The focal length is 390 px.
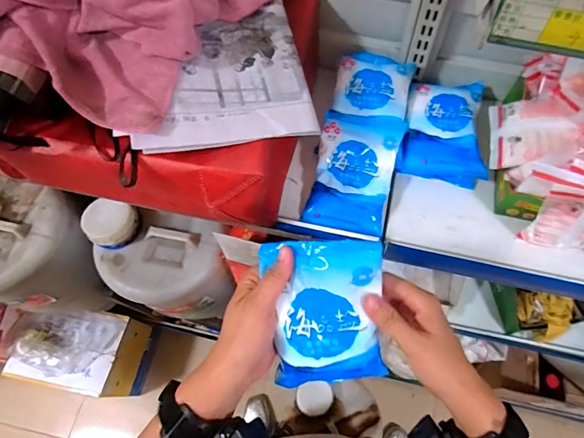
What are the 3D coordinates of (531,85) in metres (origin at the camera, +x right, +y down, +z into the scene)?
(0.328, -0.183, 0.512)

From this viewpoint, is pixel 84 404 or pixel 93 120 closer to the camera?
pixel 93 120

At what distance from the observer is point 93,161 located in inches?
17.95

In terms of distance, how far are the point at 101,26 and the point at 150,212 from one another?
44.0cm

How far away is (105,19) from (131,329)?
41.64 inches

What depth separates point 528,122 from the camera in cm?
48.8

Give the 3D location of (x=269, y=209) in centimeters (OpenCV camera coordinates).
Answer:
(-2.9, -1.3, 53.0)

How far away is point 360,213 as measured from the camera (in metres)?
0.535

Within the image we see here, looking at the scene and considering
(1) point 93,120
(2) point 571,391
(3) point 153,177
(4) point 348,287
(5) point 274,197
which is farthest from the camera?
(2) point 571,391

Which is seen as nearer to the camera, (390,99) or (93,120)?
(93,120)

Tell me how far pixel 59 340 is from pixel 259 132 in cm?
110.9

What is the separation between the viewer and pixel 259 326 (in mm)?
344

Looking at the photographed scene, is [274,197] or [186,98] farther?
[274,197]

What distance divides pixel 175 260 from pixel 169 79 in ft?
1.455

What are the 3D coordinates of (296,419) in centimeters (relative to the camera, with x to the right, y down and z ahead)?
(1.5, 51.8, 102.1)

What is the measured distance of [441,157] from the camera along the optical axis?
1.779 ft

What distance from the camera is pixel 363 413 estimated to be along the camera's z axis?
3.411 feet

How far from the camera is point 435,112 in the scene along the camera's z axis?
1.854ft

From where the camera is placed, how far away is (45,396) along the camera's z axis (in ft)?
4.824

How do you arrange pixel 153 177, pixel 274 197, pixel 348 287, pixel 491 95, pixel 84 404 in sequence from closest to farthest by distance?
pixel 348 287
pixel 153 177
pixel 274 197
pixel 491 95
pixel 84 404

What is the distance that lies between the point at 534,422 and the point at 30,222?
5.263 feet

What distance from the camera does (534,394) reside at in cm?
97.7

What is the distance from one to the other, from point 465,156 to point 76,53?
0.485m
